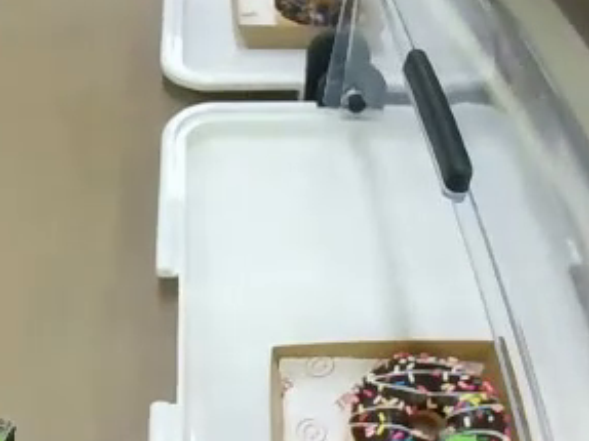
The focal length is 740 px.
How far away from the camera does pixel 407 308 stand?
0.502m

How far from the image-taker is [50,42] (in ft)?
2.313

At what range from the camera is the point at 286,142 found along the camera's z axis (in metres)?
0.602

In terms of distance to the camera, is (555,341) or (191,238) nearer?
(555,341)

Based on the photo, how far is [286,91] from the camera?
0.656m

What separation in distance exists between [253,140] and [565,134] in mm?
282

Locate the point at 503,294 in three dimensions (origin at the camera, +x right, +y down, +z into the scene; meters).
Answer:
(0.086, 0.029, 0.295)

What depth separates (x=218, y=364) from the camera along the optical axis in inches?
18.03

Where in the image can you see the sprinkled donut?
[429,433]

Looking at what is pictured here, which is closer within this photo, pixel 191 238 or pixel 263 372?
pixel 263 372

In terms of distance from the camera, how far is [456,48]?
398mm

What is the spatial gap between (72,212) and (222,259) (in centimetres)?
12.6

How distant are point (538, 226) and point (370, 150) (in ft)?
0.960

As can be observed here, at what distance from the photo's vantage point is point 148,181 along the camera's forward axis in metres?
0.575

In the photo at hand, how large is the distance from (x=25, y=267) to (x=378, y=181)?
27.7 cm

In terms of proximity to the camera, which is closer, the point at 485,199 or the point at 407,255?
the point at 485,199

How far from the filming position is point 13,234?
52.5 centimetres

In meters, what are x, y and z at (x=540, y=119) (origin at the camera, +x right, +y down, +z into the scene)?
(0.131, -0.053, 0.378)
